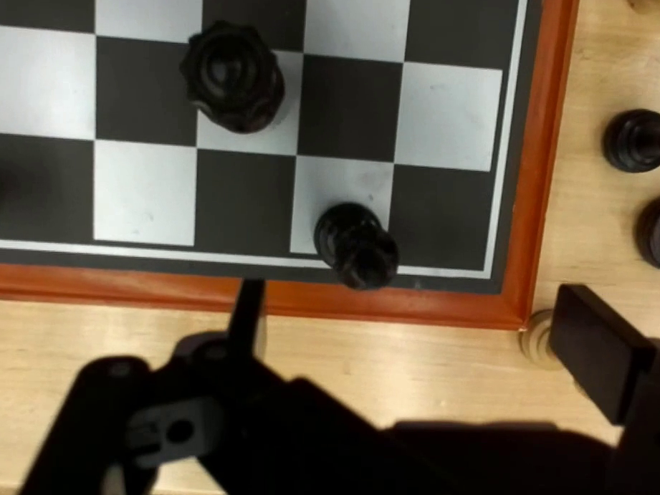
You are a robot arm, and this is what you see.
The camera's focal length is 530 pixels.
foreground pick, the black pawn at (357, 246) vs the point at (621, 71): black pawn at (357, 246)
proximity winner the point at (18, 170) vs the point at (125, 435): point at (125, 435)
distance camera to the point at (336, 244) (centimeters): 19
